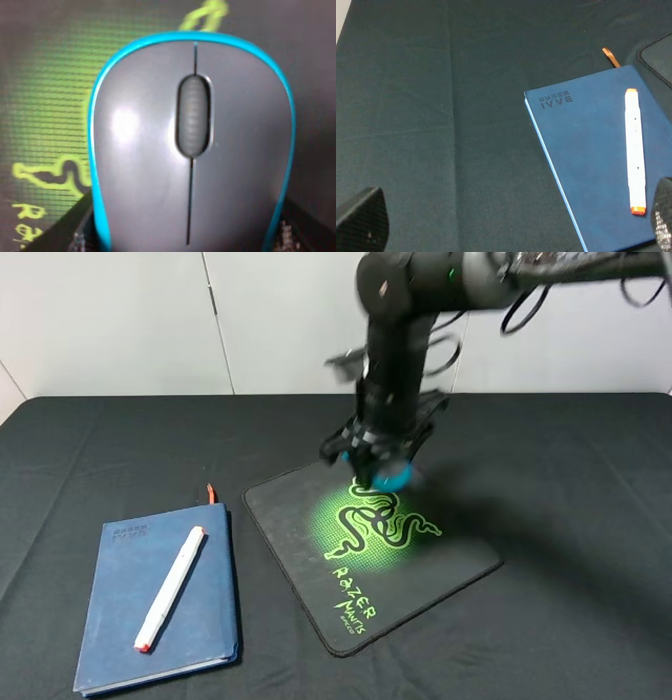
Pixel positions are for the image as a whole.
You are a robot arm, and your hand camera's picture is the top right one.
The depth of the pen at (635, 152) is 376 mm.
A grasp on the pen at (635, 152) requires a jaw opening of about 19 mm.
